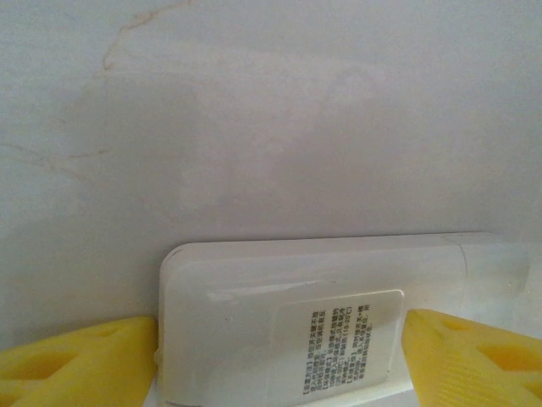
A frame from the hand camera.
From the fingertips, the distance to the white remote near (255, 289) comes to 2.0 cm.
